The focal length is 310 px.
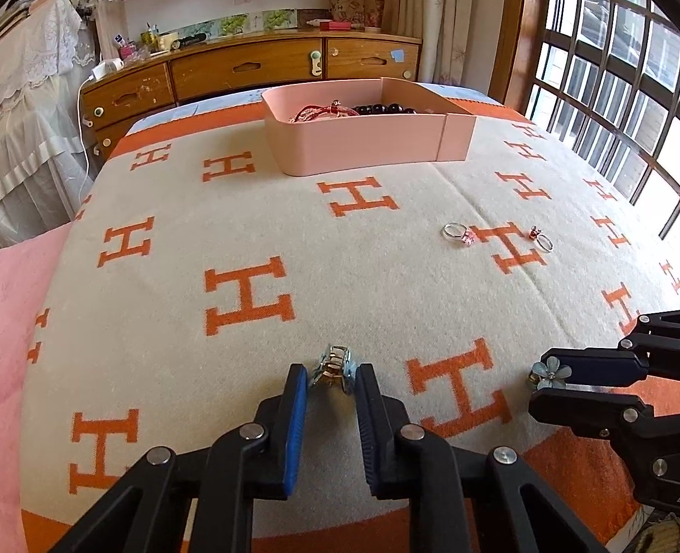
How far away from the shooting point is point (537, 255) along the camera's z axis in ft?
0.609

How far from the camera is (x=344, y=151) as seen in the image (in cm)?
22.6

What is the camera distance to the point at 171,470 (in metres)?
0.056

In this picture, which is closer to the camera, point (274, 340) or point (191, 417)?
point (191, 417)

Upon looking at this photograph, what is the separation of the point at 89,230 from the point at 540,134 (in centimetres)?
60.1

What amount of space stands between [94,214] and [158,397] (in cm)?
20.1

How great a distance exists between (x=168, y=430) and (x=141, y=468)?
0.061m

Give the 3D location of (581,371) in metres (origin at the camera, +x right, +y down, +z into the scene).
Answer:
(0.117, 0.042, 0.107)

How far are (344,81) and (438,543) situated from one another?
368 mm

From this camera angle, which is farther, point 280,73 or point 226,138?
point 280,73

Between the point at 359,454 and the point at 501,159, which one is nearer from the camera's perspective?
the point at 359,454

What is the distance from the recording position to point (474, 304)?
0.156 m

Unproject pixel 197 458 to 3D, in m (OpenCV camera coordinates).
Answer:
(-0.040, 0.050, 0.067)

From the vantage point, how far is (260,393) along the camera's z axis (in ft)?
0.398

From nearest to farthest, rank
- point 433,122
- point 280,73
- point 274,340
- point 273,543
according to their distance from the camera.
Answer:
point 273,543
point 274,340
point 433,122
point 280,73

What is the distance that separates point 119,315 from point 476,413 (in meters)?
0.196

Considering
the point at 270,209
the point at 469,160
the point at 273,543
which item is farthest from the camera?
the point at 469,160

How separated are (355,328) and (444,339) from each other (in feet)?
0.147

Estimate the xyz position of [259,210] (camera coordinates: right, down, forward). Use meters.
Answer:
(-0.054, -0.046, 0.201)

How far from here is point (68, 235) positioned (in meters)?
0.191

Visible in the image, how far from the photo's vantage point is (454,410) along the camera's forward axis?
11.8 centimetres

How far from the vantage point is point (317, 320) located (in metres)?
0.147

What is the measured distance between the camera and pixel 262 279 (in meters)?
0.162
